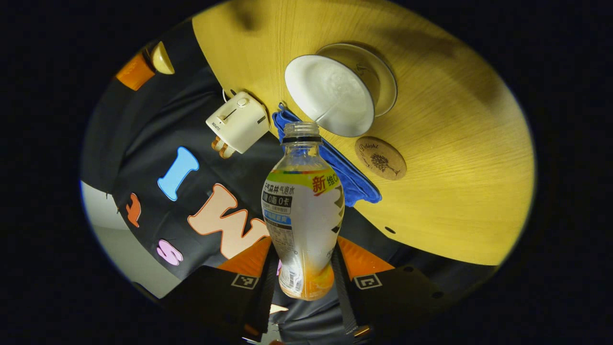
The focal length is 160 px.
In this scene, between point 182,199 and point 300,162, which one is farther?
point 182,199

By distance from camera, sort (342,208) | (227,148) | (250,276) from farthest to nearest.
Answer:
(227,148)
(342,208)
(250,276)

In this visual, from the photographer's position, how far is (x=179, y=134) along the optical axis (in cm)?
49.3

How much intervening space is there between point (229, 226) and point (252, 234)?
0.390ft

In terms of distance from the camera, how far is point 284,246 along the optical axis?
90 mm

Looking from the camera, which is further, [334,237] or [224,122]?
[224,122]

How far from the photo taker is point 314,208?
8.2 cm

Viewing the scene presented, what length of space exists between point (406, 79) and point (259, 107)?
15.93 inches

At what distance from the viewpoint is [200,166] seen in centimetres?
58.1

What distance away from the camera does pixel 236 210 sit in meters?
0.627

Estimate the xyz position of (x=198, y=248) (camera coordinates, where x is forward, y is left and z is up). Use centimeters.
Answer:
(57.0, 56.7, -44.0)

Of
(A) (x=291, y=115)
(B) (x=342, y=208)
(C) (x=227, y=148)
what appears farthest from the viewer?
(C) (x=227, y=148)

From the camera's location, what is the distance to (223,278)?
0.177 feet

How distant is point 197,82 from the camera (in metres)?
0.509

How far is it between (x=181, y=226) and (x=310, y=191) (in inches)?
35.35

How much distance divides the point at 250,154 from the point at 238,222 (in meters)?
0.358

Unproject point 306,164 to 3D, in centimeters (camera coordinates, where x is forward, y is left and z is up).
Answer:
(9.3, 0.0, 0.7)

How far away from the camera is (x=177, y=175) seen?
541 millimetres

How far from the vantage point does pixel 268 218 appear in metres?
0.090

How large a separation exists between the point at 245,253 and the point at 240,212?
1.981ft

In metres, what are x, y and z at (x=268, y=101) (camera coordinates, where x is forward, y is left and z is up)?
(0.349, 0.097, 0.218)

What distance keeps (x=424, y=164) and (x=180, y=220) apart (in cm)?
96.8

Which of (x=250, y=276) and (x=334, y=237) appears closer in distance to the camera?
(x=250, y=276)
